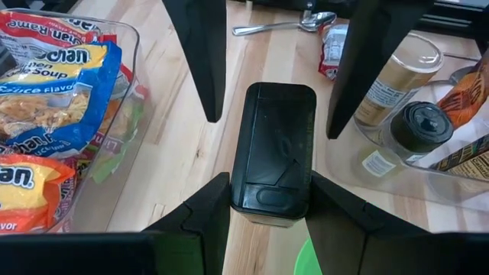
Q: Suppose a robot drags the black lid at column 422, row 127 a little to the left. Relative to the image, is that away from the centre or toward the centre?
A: Toward the centre.
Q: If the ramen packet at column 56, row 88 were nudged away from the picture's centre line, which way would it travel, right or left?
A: Left.
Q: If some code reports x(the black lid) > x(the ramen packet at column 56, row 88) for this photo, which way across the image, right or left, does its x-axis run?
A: Right.
